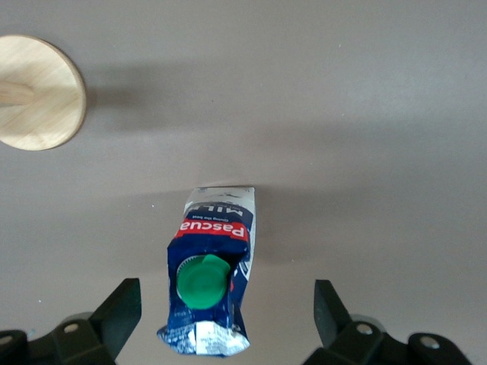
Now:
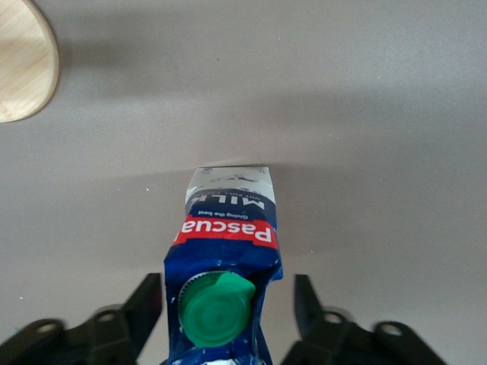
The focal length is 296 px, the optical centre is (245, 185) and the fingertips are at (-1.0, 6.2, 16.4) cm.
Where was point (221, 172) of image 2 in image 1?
[213, 191]
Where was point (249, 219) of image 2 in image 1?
[229, 221]
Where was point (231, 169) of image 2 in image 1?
[222, 188]
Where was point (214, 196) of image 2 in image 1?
[205, 206]
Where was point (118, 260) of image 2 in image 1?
[125, 267]
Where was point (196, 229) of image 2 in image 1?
[190, 227]
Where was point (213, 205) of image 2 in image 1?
[203, 212]
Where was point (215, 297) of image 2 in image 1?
[201, 272]
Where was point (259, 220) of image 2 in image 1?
[237, 222]
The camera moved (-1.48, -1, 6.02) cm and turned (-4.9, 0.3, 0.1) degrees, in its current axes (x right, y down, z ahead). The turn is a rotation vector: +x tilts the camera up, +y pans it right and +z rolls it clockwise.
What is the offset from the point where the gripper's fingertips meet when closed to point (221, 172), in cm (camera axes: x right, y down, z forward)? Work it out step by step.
In image 1: (213, 191)
Lens distortion: small, but the point shifts too little to triangulate reliably
Estimated depth ≈ 27.3 cm
Right of the camera = (x - centre x) * depth / focal length = (221 - 245) * 27.3 / 296 = -2.2 cm
Down from the camera = (y - centre y) * depth / focal length = (172 - 185) * 27.3 / 296 = -1.2 cm
Offset = (right, down, depth) - fingertips = (-2.2, -1.2, 27.3) - (-1.0, 6.2, 16.4) = (-1.2, -7.4, 10.9) cm
Between the fingers? no
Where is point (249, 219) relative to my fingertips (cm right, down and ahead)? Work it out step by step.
In image 1: (229, 221)
Lens distortion: small
Corrected for the turn = (229, 221) rotated by (4.9, -0.3, -0.1) degrees = (228, 196)
Disparity in y = 196 - 219 = -23 px
Pixels from centre = 196 - 185 = 11 px
Depth = (focal length * move down - pixels from centre * move ahead) / disparity = (296 * (-1) - 11 * 6.02) / (-23) = (-296 - 66.22) / (-23) = -362.22 / (-23) = 15.7 cm
Right of the camera = (x - centre x) * depth / focal length = (249 - 245) * 15.7 / 296 = 0.2 cm
Down from the camera = (y - centre y) * depth / focal length = (219 - 185) * 15.7 / 296 = 1.8 cm
Offset = (right, down, depth) - fingertips = (0.2, 1.8, 15.7) - (-1.0, 6.2, 16.4) = (1.2, -4.4, -0.7) cm
Between the fingers? no
